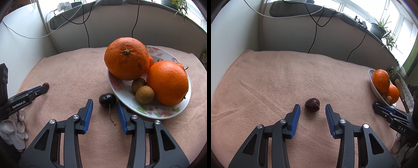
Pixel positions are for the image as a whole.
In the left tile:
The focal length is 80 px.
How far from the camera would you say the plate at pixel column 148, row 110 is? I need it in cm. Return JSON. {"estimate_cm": 9.0}
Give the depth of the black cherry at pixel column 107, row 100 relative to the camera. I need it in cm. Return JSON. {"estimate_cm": 11.8}
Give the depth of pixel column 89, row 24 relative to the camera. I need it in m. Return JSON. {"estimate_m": 0.307}
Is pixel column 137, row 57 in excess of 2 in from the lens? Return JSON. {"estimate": true}
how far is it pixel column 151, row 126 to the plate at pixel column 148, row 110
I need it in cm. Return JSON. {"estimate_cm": 3.2}
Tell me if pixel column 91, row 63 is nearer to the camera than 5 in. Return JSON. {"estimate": false}
